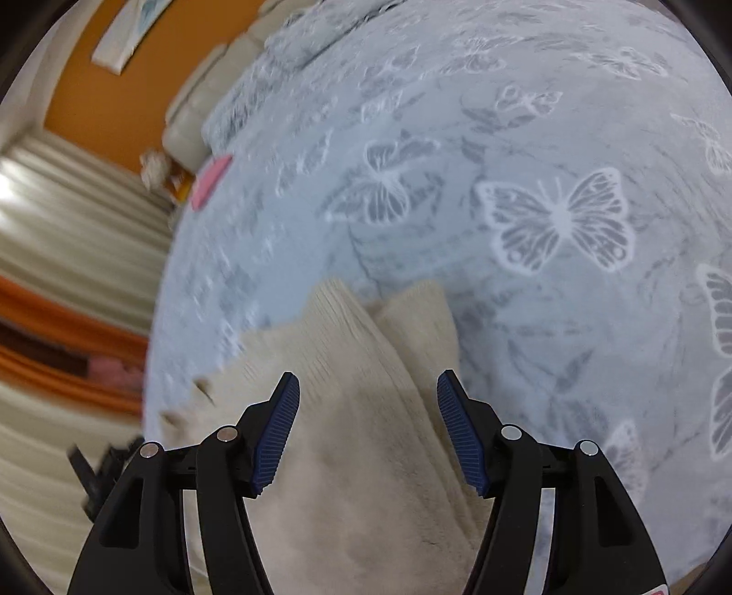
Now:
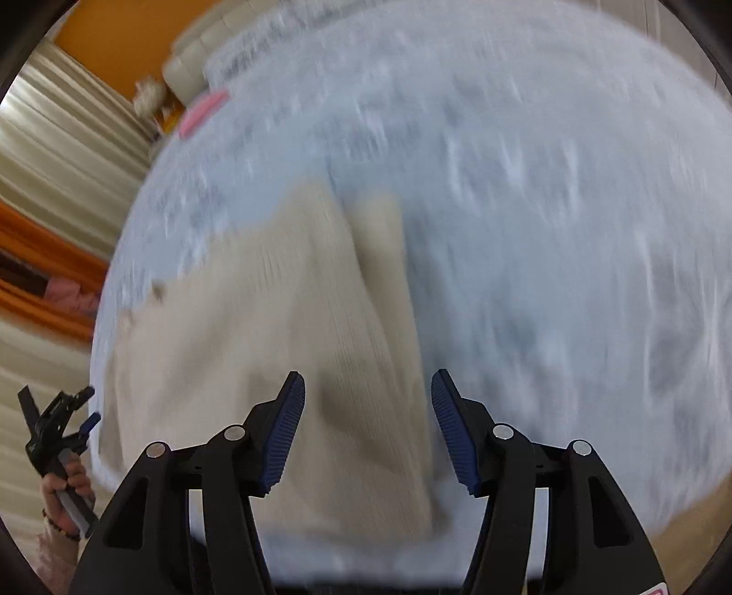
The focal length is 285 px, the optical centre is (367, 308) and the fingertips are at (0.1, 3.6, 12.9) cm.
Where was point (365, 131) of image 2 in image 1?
[380, 185]
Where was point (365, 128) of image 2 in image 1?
[379, 182]
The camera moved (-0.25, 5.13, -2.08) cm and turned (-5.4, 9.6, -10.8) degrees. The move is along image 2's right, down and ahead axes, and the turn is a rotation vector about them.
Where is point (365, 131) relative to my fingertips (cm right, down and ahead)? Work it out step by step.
Same point in image 1: (380, 185)
Lens distortion: too large to triangulate
Depth by eye ≈ 26.1 cm
Right of the camera ≈ -0.2 cm
Down from the camera ≈ -18.8 cm
Offset = (right, down, depth) − fingertips = (-0.2, -18.8, 26.1) − (0.1, 3.6, 12.9) = (-0.3, -22.4, 13.2) cm
Would closing now pinch that exact spot? no
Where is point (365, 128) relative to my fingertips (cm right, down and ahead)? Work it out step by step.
Same point in image 1: (379, 182)
Lens distortion: too large to triangulate
Depth by eye ≈ 26.3 cm
Right of the camera ≈ -0.2 cm
Down from the camera ≈ -19.4 cm
Offset = (right, down, depth) − fingertips = (-0.2, -19.4, 26.3) − (0.1, 3.6, 12.9) = (-0.3, -23.0, 13.4) cm
Would closing now pinch that exact spot? no
